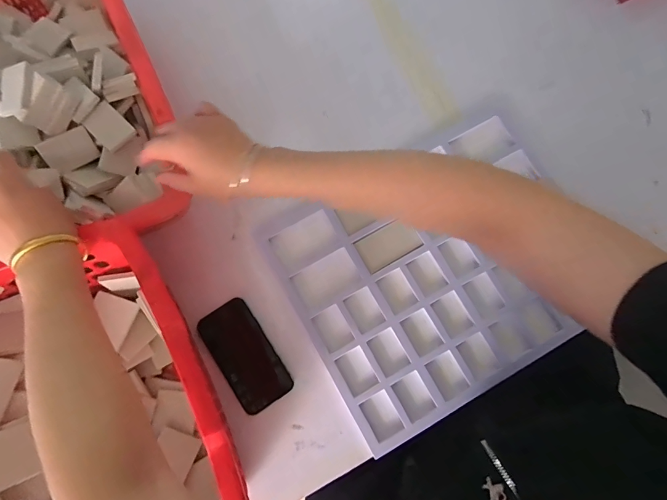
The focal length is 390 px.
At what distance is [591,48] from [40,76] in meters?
0.916

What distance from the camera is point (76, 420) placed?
269mm

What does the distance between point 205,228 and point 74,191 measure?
163mm

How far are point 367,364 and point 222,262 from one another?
25.1 centimetres

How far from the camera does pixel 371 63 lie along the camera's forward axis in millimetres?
617

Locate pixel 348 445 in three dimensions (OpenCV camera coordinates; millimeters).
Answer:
(20, 259, 510)

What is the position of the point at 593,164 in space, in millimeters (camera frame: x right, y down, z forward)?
(606, -200, 901)

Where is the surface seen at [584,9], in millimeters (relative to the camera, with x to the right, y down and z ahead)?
(469, -449, 722)

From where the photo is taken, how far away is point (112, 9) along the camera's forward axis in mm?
491

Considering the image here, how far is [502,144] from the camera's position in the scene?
570 millimetres

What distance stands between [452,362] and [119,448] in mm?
404

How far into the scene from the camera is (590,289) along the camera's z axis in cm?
26.3

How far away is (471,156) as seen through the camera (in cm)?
59.3

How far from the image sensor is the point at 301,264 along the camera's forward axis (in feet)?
1.809

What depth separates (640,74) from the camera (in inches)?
29.79

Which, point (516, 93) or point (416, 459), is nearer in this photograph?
point (416, 459)

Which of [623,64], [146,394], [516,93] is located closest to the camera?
[146,394]

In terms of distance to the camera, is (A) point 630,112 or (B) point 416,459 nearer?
(B) point 416,459

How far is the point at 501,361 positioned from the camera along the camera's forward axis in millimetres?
521

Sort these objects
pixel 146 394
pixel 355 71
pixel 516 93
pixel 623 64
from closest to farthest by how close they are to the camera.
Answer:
pixel 146 394, pixel 355 71, pixel 623 64, pixel 516 93

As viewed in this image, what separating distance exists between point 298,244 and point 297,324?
0.113 meters

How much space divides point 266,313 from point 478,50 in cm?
85.3

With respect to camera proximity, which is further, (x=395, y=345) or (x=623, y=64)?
(x=623, y=64)
